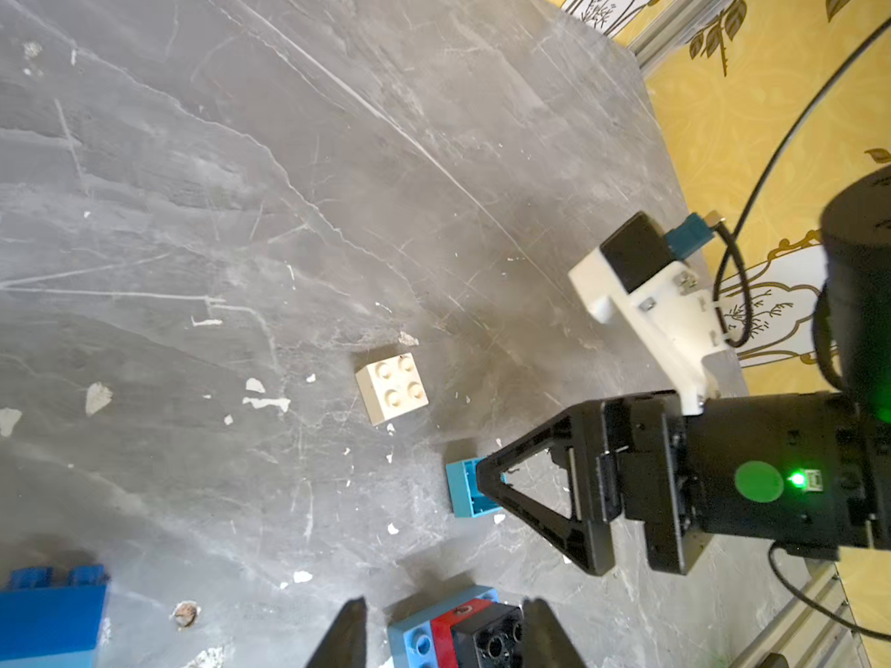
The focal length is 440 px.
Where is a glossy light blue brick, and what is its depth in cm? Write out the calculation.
Pixel: (467, 508)
Opposite edges: (464, 460), (479, 515)
Span in pixels = √((479 − 464)² + (515 − 460)²) = 57 px
Actual span ≈ 3.4 cm
Distance from the camera = focal length × actual span ÷ span in pixels = 440 × 3.4 ÷ 57 = 26.2 cm
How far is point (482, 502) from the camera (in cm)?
27.4
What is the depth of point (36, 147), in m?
0.20
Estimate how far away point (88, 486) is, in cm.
18.3
